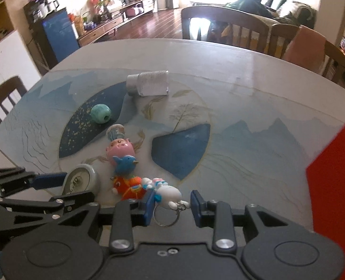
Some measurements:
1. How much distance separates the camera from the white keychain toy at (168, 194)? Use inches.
Seen from the camera, the white keychain toy at (168, 194) lies at a depth of 5.3 in.
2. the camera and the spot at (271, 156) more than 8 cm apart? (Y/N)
Y
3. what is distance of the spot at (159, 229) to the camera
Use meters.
The distance from the camera to the spot at (159, 229) is 0.169 m.
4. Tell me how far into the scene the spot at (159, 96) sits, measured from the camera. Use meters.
The spot at (159, 96) is at a depth of 0.293 m.
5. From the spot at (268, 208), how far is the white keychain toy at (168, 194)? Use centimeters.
Measured in 3D, the distance from the spot at (268, 208) to the white keychain toy at (168, 194) is 12.2 cm.
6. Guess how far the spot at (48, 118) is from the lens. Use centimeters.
The camera is separated from the spot at (48, 118) by 29.9 cm.
